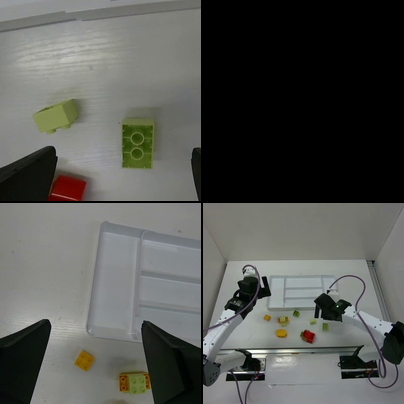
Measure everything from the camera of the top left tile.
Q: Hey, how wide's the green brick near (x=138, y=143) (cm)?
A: 3.1 cm
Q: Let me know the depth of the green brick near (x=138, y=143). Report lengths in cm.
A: 22.9 cm
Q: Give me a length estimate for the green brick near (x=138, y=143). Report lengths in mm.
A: 51 mm
